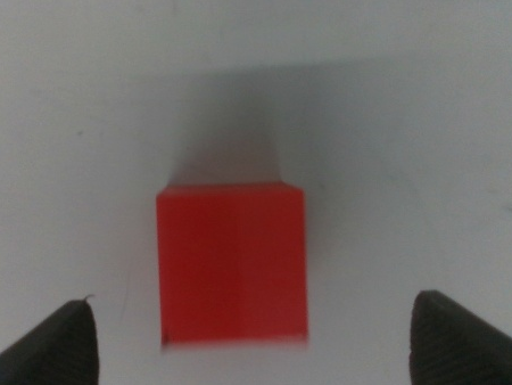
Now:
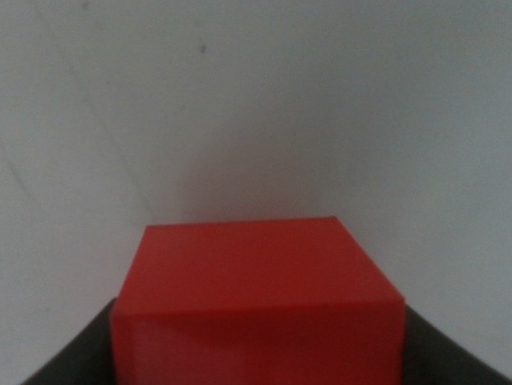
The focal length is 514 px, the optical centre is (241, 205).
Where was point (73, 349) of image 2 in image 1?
on the gripper
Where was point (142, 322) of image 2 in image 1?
moved
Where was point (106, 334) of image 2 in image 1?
on the gripper
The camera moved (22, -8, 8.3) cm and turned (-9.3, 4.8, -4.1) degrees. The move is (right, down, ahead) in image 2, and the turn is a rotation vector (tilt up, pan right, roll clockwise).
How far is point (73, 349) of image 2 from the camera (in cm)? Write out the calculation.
Match in image 1: it moves with the camera, so can't triangulate
Estimated depth ≈ 9.2 cm
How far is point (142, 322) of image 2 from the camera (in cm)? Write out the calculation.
Match in image 1: it moved, so can't triangulate
Estimated depth ≈ 9.0 cm
